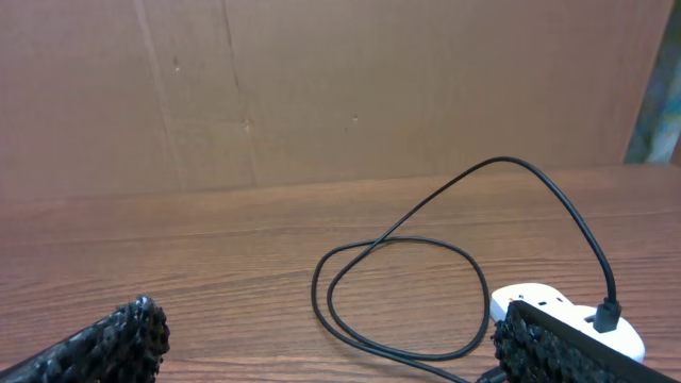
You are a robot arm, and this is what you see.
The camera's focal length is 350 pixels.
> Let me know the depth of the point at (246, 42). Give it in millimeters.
about 555 mm
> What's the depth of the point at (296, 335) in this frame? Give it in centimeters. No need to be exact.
about 32 cm
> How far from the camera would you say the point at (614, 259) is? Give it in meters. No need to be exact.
about 0.38 m
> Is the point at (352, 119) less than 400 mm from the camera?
no
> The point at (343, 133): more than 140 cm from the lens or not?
no
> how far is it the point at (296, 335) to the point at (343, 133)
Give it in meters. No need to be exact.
about 0.37 m
